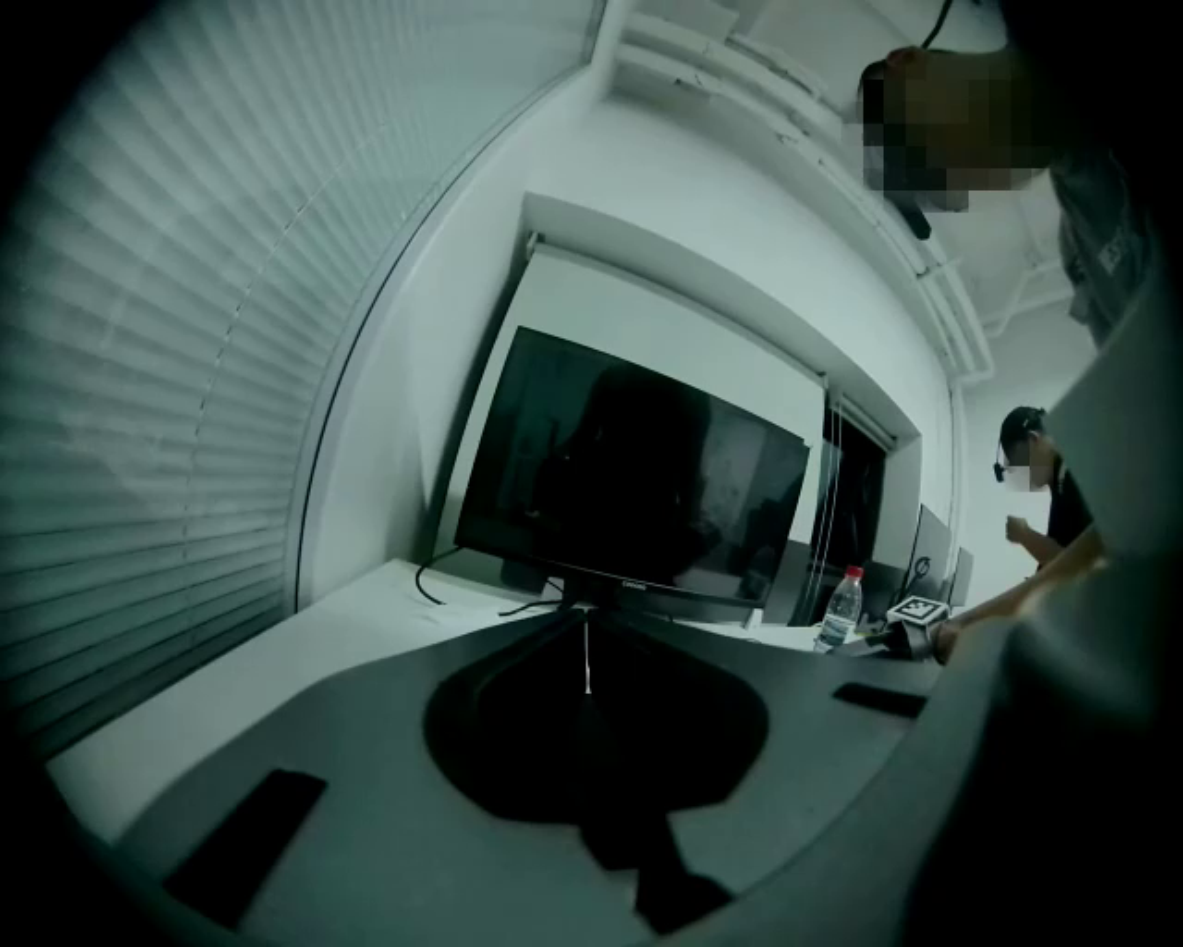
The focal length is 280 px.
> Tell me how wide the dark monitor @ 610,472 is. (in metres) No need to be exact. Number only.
0.38
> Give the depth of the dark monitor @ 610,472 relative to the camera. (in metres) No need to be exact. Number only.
0.45
